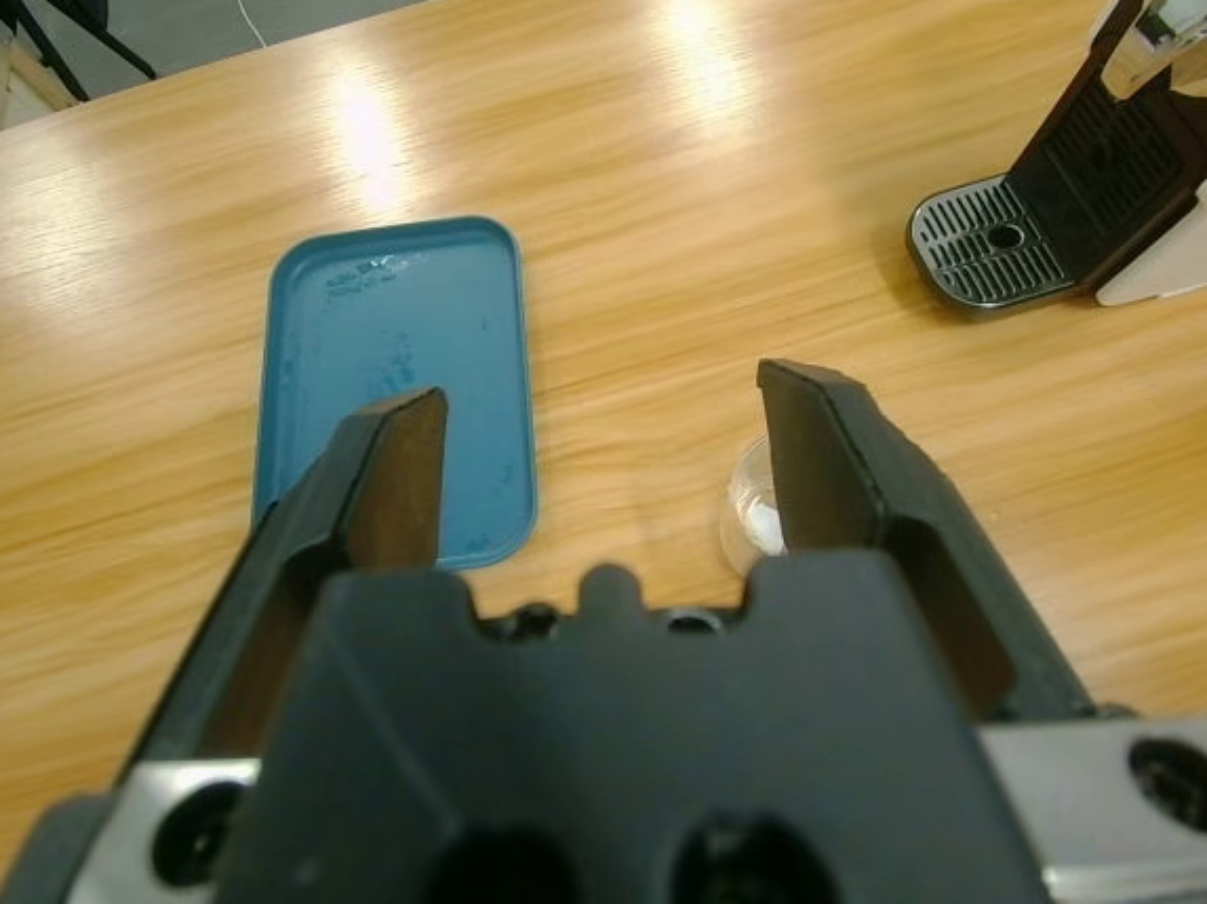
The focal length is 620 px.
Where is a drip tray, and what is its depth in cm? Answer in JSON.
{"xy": [978, 245], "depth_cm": 37.3}
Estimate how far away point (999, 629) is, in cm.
6.2
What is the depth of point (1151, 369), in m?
0.363
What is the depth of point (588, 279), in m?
0.416
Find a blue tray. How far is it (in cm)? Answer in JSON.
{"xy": [399, 308], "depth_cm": 41.9}
